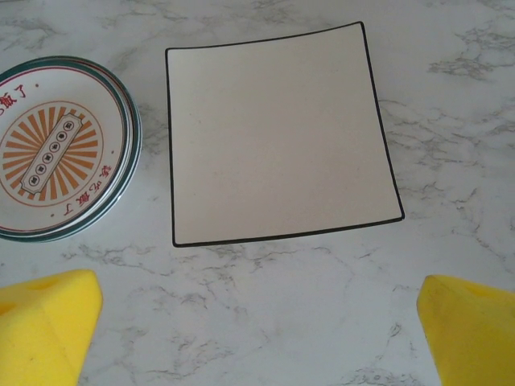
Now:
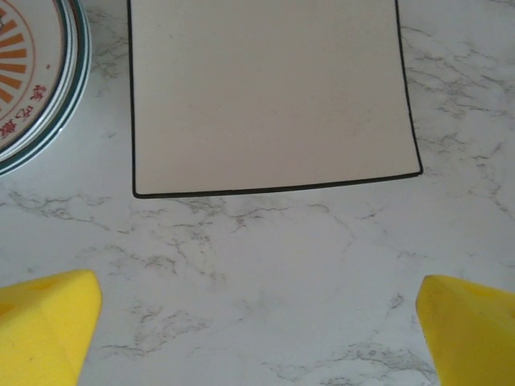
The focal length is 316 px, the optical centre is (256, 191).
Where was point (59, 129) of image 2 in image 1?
[119, 196]
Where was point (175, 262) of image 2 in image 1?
[205, 299]
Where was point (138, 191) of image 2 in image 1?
[176, 241]
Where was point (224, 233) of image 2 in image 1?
[245, 273]
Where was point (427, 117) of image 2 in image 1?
[409, 171]
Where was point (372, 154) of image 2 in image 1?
[364, 204]
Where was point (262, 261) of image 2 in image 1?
[277, 296]
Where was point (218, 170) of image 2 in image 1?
[238, 222]
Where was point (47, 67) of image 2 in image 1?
[112, 152]
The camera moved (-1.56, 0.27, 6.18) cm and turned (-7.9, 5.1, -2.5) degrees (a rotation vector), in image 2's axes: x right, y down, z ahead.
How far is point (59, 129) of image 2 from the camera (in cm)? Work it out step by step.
Match in image 1: (119, 196)
Lens distortion: small
Corrected for the turn = (119, 196) rotated by (7.9, -5.1, 2.5) degrees = (84, 144)
Parallax in x = 84 - 59 = 25 px
Pixels from centre = 84 - 256 = -172 px
Depth = (focal length × move right - pixels from centre × move ahead) / parallax = (316 × (-1.56) - (-172) × 6.18) / 25 = (-492.96 - (-1062.96)) / 25 = 570 / 25 = 22.8 cm
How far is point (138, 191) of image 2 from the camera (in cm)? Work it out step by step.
Match in image 1: (176, 241)
Lens distortion: small
Corrected for the turn = (176, 241) rotated by (7.9, -5.1, 2.5) degrees = (145, 194)
Parallax in x = 145 - 138 = 7 px, too small to triangulate
Estimated depth ≈ 23.2 cm
